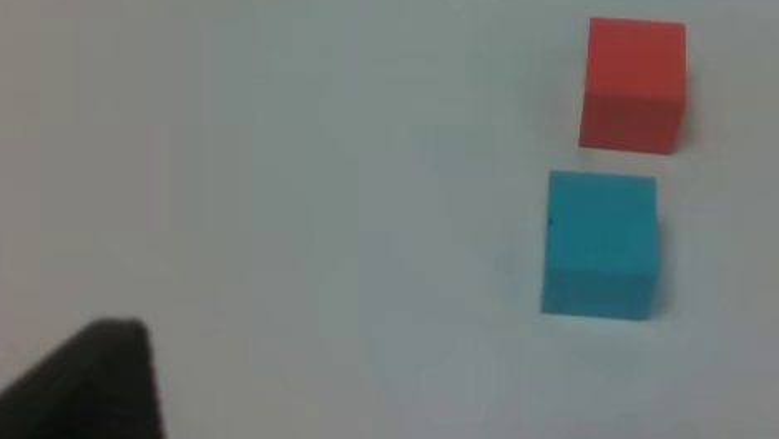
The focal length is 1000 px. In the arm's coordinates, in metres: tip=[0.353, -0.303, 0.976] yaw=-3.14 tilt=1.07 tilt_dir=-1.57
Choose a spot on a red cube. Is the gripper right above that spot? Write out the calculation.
Red cube: at (633, 83)
Spot straight below the gripper: below the image
Gap right in the image ~ 0.062 m
Gap up in the image ~ 0.197 m
Image right, in the arm's axes = (cos(yaw), sin(yaw)) = (cos(-3.14), sin(-3.14)) = (-1.000, -0.002)
Image up, in the arm's axes = (-sin(yaw), cos(yaw)) = (0.002, -1.000)
Move = gap right * image right + gap up * image up = 0.062 * (-1.000, -0.002) + 0.197 * (0.002, -1.000) = (-0.062, -0.197) m
New position = tip + move = (0.353, -0.303) + (-0.062, -0.197) = (0.291, -0.500) m
Length of the move = sqrt((-0.062)**2 + (-0.197)**2) = 0.207 m
Lined up (within 0.02 m)? 0.207 >= 0.02, so no
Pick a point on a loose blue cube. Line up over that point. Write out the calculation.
Loose blue cube: at (598, 243)
Spot straight below the gripper: below the image
Gap right in the image ~ 0.043 m
Gap up in the image ~ 0.130 m
Image right, in the arm's axes = (cos(yaw), sin(yaw)) = (cos(-3.14), sin(-3.14)) = (-1.000, -0.002)
Image up, in the arm's axes = (-sin(yaw), cos(yaw)) = (0.002, -1.000)
Move = gap right * image right + gap up * image up = 0.043 * (-1.000, -0.002) + 0.130 * (0.002, -1.000) = (-0.043, -0.130) m
New position = tip + move = (0.353, -0.303) + (-0.043, -0.130) = (0.310, -0.433) m
Length of the move = sqrt((-0.043)**2 + (-0.130)**2) = 0.137 m
Lined up already (within 0.02 m)? 0.137 >= 0.02, so no
